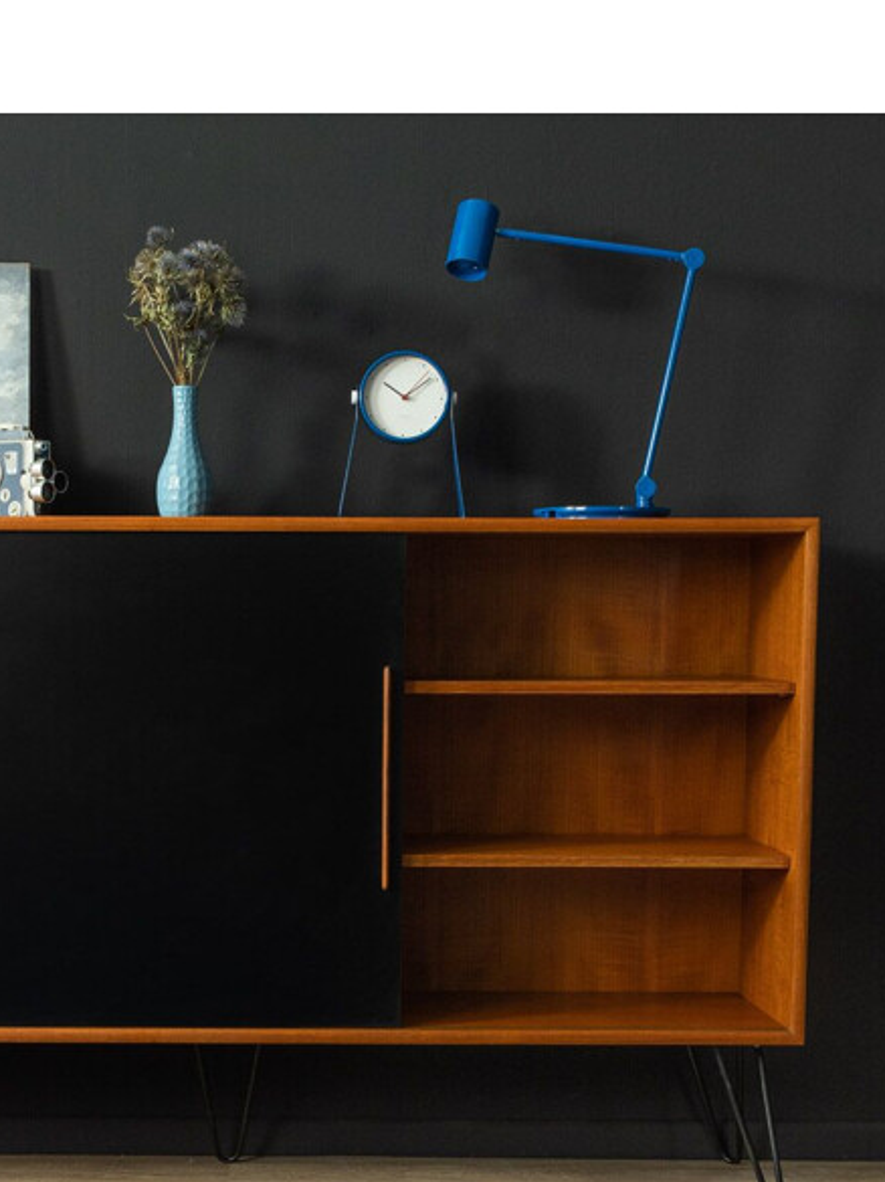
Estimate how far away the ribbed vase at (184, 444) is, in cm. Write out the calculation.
Opposite edges: (183, 383), (183, 517)
True size ≈ 27.4 cm
Size in pixels = 517 − 383 = 134 px
Focal length ≈ 1500 px
Depth = focal length × true size / size in pixels = 1500 × 27.4 / 134 = 306.7 cm
